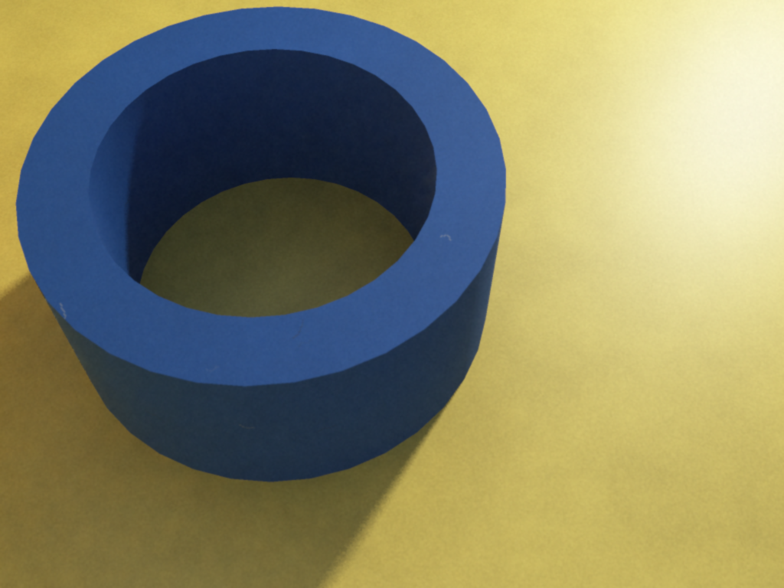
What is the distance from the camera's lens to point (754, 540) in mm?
213

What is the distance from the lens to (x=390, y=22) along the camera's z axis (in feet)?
1.000

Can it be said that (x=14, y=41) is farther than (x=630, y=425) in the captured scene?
Yes

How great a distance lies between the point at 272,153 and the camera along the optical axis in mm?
260

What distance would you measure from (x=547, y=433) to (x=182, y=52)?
12.7 centimetres

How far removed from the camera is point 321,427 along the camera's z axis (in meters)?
0.200

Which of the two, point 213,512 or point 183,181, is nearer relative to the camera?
point 213,512

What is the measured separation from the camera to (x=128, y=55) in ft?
0.747

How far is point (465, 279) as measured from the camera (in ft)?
0.634

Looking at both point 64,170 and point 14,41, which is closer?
point 64,170

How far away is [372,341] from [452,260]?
0.025 metres

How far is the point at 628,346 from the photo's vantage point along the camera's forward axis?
0.240 meters

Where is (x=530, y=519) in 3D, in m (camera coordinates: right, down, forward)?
(0.032, 0.051, 0.215)

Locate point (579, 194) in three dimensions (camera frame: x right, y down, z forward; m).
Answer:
(0.053, -0.028, 0.267)

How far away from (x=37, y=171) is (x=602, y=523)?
5.84 inches

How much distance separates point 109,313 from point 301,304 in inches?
2.62

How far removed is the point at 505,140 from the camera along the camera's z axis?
0.278 meters

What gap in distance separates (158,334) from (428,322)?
2.08 inches

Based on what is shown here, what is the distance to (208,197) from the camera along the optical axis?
0.265m

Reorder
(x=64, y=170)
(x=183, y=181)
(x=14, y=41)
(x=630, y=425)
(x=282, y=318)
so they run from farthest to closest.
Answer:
1. (x=14, y=41)
2. (x=183, y=181)
3. (x=630, y=425)
4. (x=64, y=170)
5. (x=282, y=318)

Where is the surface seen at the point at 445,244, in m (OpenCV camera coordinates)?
(0.011, -0.010, 0.198)

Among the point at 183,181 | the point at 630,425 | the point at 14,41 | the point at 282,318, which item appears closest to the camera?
the point at 282,318

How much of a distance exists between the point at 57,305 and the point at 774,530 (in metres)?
0.163
